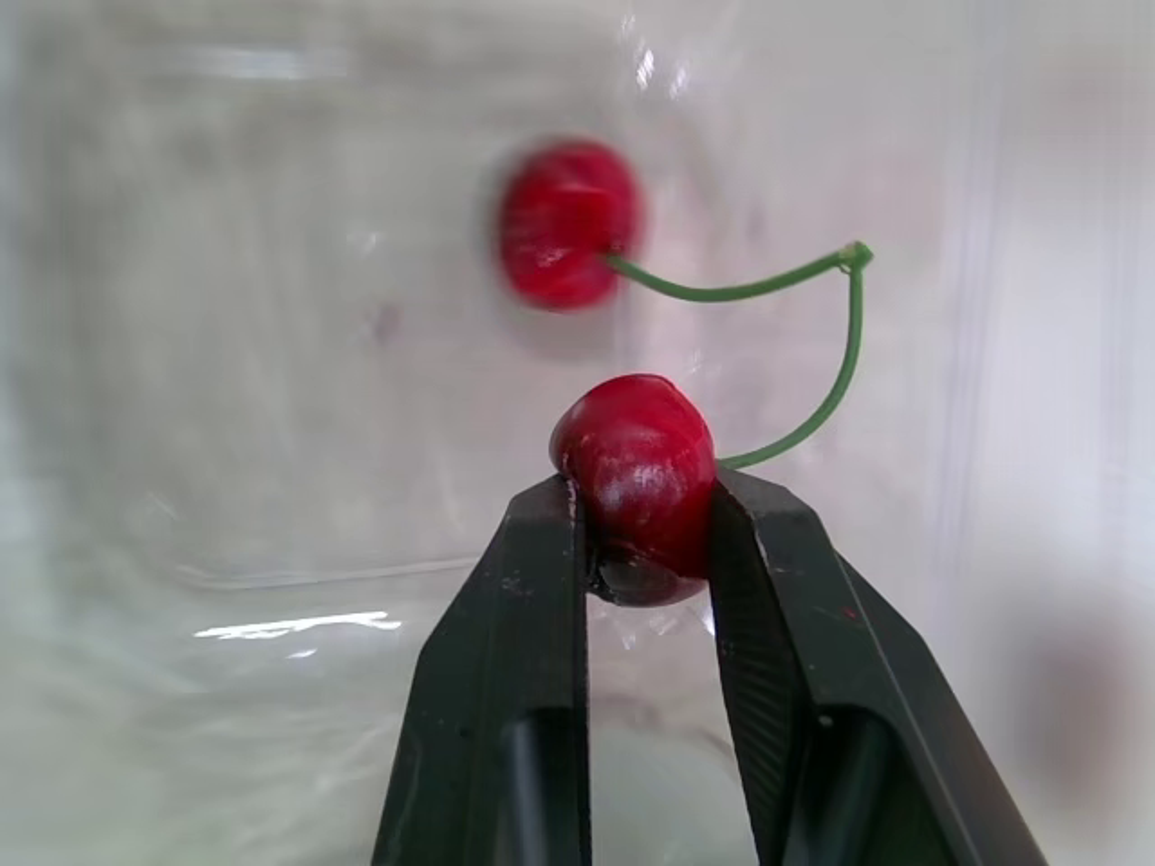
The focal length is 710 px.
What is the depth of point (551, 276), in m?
0.14
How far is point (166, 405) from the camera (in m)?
0.14
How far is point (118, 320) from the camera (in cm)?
13.0
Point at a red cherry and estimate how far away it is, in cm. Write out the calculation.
Location: (571, 202)
Edge pixels: (569, 141), (569, 309)
Size in the image = 309 - 141 = 168 px
Real size ≈ 3.3 cm
Distance from the camera = focal length · real size / size in the image = 710 · 3.3 / 168 = 13.9 cm
